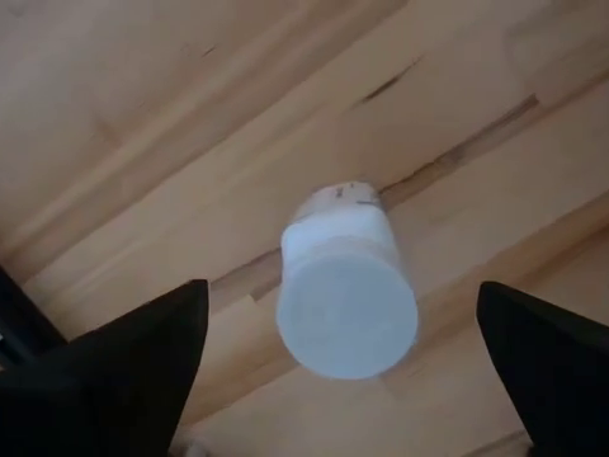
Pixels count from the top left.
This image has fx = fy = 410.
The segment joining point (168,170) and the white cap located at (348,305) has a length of 121 millimeters.
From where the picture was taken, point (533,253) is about 182 millimeters away.
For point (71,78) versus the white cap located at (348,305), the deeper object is point (71,78).
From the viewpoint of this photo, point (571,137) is 167 millimeters away.
